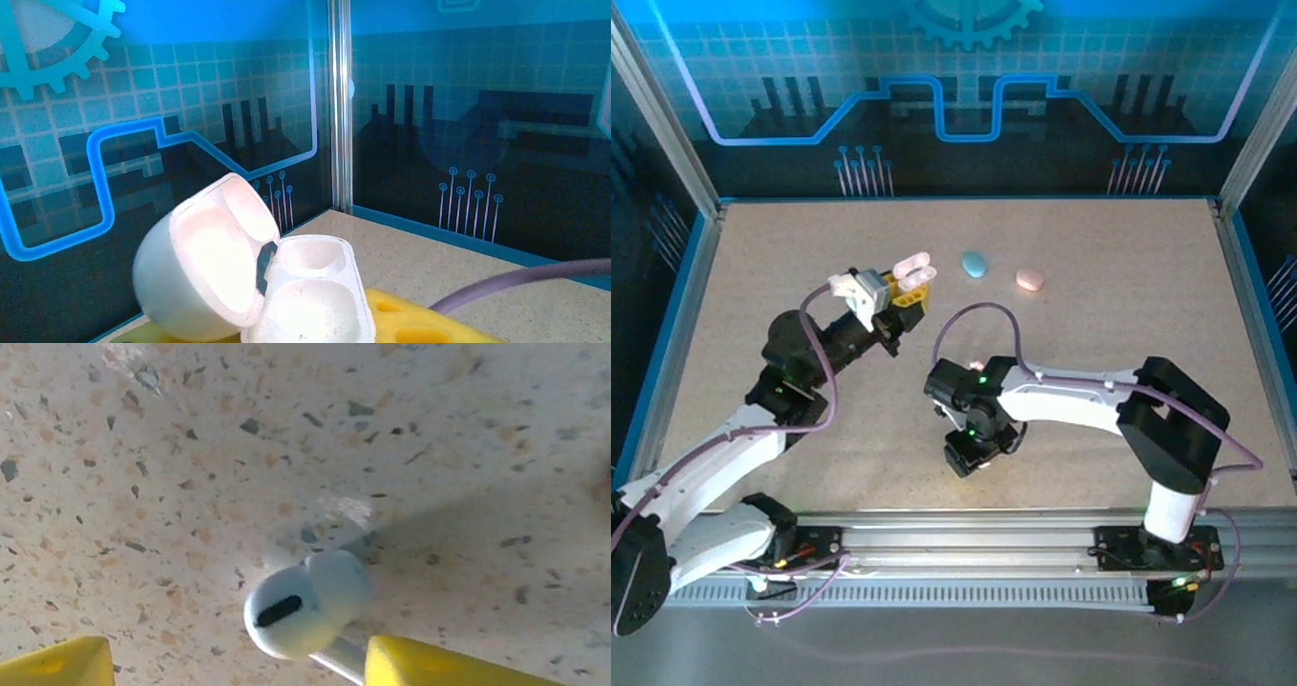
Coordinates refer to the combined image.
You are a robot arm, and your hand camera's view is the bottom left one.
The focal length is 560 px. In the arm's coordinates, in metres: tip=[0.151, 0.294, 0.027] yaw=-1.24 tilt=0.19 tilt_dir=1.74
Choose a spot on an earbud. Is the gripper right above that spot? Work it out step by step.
Earbud: at (307, 603)
Where the gripper would land: (246, 629)
Offset right in the image: about 0.010 m
Offset up in the image: about 0.007 m
Image right, in the arm's axes = (cos(yaw), sin(yaw)) = (cos(-1.24), sin(-1.24)) = (0.325, -0.946)
Image up, in the arm's axes = (-sin(yaw), cos(yaw)) = (0.946, 0.325)
Move = offset right * image right + offset up * image up = 0.010 * (0.325, -0.946) + 0.007 * (0.946, 0.325) = (0.010, -0.007) m
Goal = tip + move = (0.151, 0.294) + (0.010, -0.007) = (0.161, 0.287) m
Distance to move = sqrt(0.010^2 + (-0.007)^2) = 0.012 m
Lined up (within 0.02 m)? 0.012 < 0.02, so yes
